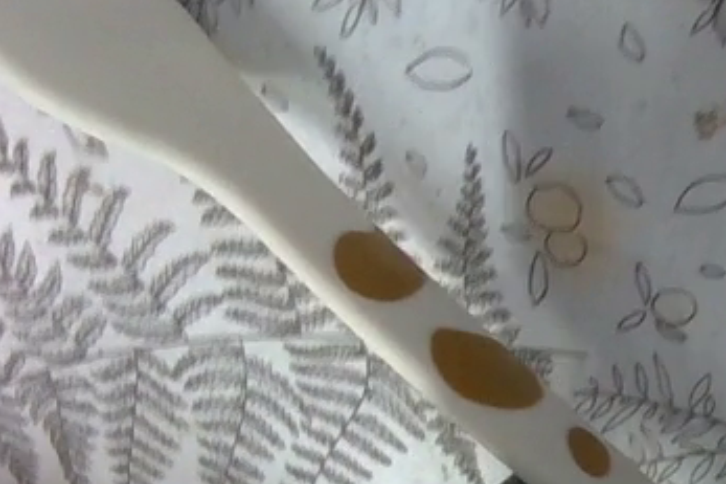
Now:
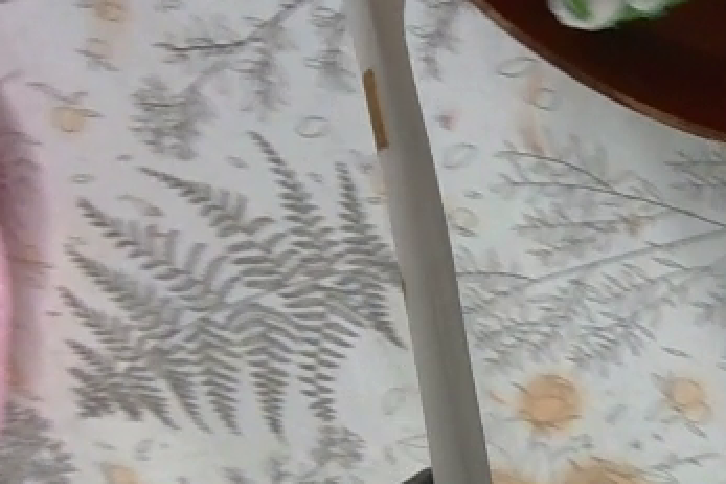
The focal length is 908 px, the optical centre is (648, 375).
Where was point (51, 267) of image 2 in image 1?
out of view
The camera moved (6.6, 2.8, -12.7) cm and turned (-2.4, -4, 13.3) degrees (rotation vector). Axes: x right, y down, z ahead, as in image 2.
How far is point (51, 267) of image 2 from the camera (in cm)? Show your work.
Match in image 1: out of view, so can't triangulate
Depth by eye ≈ 30.6 cm
